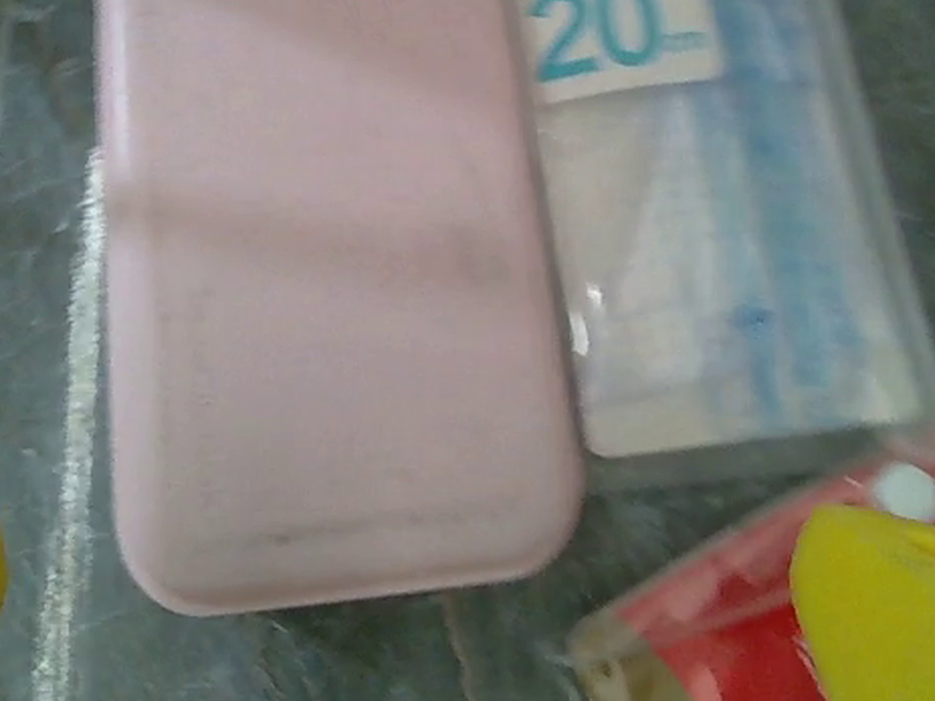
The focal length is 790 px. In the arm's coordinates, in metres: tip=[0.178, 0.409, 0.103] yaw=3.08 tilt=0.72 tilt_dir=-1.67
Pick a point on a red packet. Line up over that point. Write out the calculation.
Red packet: pixel (756, 667)
Spot straight below the gripper: (393, 513)
Gap right in the image ≈ 0.075 m
Gap up in the image ≈ -0.032 m
Image right, in the arm's axes = (cos(yaw), sin(yaw)) = (cos(3.08), sin(3.08)) = (-0.998, 0.062)
Image up, in the arm's axes = (-sin(yaw), cos(yaw)) = (-0.062, -0.998)
Move = gap right × image right + gap up × image up = 0.075 × (-0.998, 0.062) + (-0.032) × (-0.062, -0.998) = (-0.073, 0.037) m
Goal = tip + move = (0.178, 0.409) + (-0.073, 0.037) = (0.105, 0.446) m
Length of the move = √((-0.073)² + 0.037²) = 0.082 m
Lined up before the move (within 0.02 m)? 0.082 ≥ 0.02, so no
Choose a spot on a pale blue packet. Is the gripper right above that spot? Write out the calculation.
Pale blue packet: pixel (697, 132)
Spot straight below the gripper: (393, 513)
Gap right in the image ≈ 0.074 m
Gap up in the image ≈ 0.086 m
Image right, in the arm's axes = (cos(yaw), sin(yaw)) = (cos(3.08), sin(3.08)) = (-0.998, 0.062)
Image up, in the arm's axes = (-sin(yaw), cos(yaw)) = (-0.062, -0.998)
Move = gap right × image right + gap up × image up = 0.074 × (-0.998, 0.062) + 0.086 × (-0.062, -0.998) = (-0.079, -0.081) m
Goal = tip + move = (0.178, 0.409) + (-0.079, -0.081) = (0.099, 0.328) m
Length of the move = √((-0.079)² + (-0.081)²) = 0.113 m
Lined up (within 0.02 m)? 0.113 ≥ 0.02, so no
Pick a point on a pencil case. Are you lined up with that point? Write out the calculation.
Pencil case: pixel (320, 213)
Spot straight below the gripper: (393, 513)
Gap right in the image ≈ -0.015 m
Gap up in the image ≈ 0.059 m
Image right, in the arm's axes = (cos(yaw), sin(yaw)) = (cos(3.08), sin(3.08)) = (-0.998, 0.062)
Image up, in the arm's axes = (-sin(yaw), cos(yaw)) = (-0.062, -0.998)
Move = gap right × image right + gap up × image up = -0.015 × (-0.998, 0.062) + 0.059 × (-0.062, -0.998) = (0.011, -0.060) m
Goal = tip + move = (0.178, 0.409) + (0.011, -0.060) = (0.189, 0.349) m
Length of the move = √(0.011² + (-0.060)²) = 0.061 m
Lined up (within 0.02 m)? 0.061 ≥ 0.02, so no
